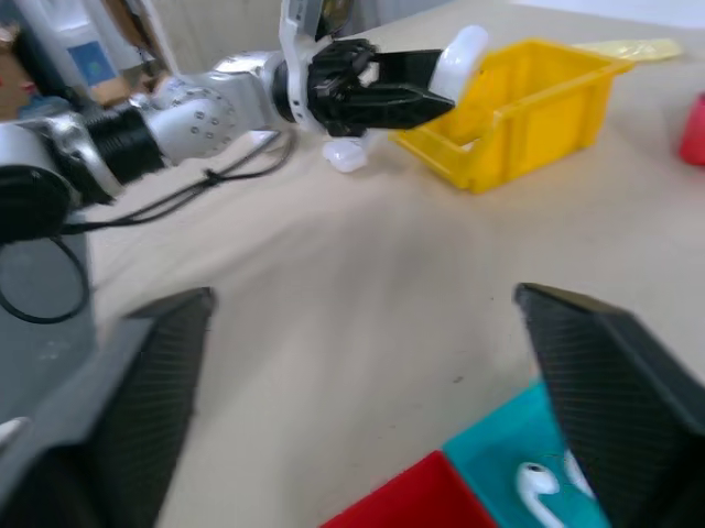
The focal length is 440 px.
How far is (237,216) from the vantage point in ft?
1.37

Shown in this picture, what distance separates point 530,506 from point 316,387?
0.432 ft

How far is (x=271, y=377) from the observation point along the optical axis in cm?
28.4

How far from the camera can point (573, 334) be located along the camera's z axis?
3.17 inches

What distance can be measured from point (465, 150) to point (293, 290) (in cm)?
18.2

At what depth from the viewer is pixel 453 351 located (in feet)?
0.88

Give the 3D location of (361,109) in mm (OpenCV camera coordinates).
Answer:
(8, -100, 283)

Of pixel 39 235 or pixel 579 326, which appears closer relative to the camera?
pixel 579 326

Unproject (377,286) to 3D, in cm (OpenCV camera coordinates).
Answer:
(2.1, 1.6, 32.0)

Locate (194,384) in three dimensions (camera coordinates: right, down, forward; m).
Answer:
(-0.031, 0.024, 0.087)

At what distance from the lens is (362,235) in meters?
0.37

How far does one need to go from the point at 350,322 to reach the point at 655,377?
0.24 m

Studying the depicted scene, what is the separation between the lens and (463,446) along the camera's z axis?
21.0 centimetres

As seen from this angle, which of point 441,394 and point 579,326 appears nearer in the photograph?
point 579,326

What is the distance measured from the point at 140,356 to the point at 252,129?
0.30 m

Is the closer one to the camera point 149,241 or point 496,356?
point 496,356

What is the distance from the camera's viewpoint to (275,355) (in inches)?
11.62

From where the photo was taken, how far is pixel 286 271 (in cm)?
35.1

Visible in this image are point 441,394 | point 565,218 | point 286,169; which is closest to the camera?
point 441,394

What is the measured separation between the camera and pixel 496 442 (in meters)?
0.22

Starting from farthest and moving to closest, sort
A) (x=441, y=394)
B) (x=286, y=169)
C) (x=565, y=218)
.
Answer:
(x=286, y=169)
(x=565, y=218)
(x=441, y=394)

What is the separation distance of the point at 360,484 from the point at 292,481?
0.125ft

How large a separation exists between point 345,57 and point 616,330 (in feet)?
0.88
